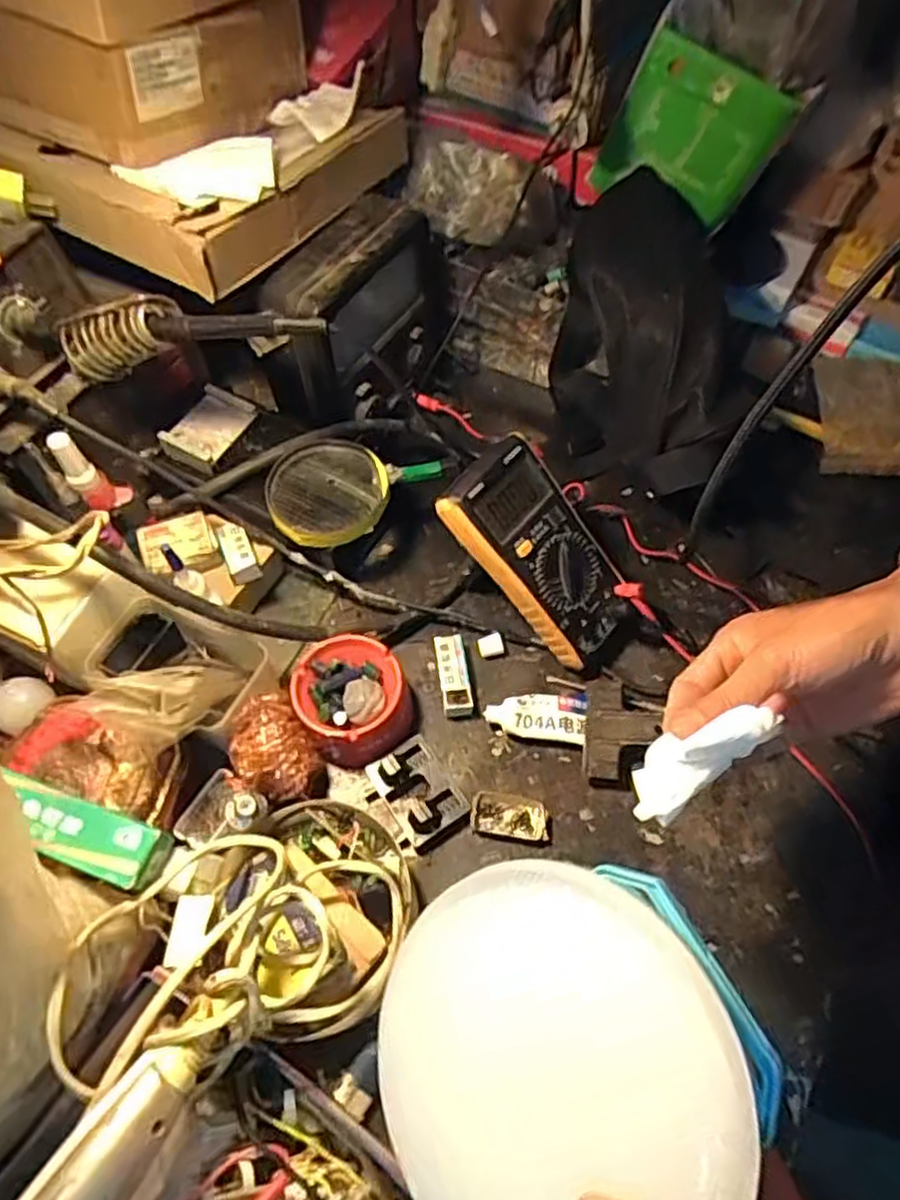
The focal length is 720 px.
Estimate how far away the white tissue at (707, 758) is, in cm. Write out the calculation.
Edge pixels: (635, 818), (769, 708)
Actual size ≈ 8.8 cm
Apparent size = √((769 − 635)² + (818 − 708)²) = 173 px
Distance from the camera = focal length × actual size ÷ apparent size = 720 × 8.8 ÷ 173 = 36.6 cm
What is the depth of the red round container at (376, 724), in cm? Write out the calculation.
Edge pixels: (318, 642), (385, 755)
Actual size ≈ 9.7 cm
Apparent size = √((385 − 318)² + (755 − 642)²) = 131 px
Distance from the camera = focal length × actual size ÷ apparent size = 720 × 9.7 ÷ 131 = 53.3 cm
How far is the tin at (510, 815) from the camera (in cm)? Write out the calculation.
Edge pixels: (471, 812), (549, 825)
Actual size ≈ 5.5 cm
Apparent size = √((549 − 471)² + (825 − 812)²) = 79 px
Distance from the camera = focal length × actual size ÷ apparent size = 720 × 5.5 ÷ 79 = 50.1 cm
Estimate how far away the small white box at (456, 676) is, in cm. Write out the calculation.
Edge pixels: (447, 635), (461, 717)
Actual size ≈ 6.5 cm
Apparent size = √((461 − 447)² + (717 − 635)²) = 83 px
Distance from the camera = focal length × actual size ÷ apparent size = 720 × 6.5 ÷ 83 = 56.4 cm
